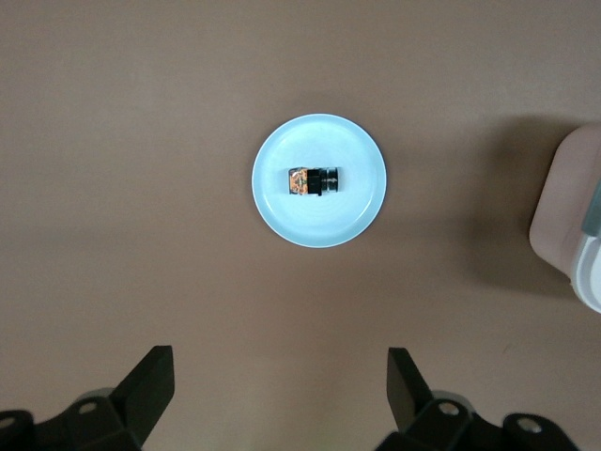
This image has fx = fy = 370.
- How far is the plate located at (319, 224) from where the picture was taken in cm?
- 53.3 cm
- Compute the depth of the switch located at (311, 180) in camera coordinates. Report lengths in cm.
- 48.9 cm
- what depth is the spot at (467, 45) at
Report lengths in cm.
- 47.2 cm
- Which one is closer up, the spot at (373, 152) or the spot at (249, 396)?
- the spot at (373, 152)
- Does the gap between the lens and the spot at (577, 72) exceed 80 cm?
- no
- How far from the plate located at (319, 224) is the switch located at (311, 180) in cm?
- 7.4 cm
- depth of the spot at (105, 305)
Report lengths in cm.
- 57.7 cm
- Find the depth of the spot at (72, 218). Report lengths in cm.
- 53.9 cm
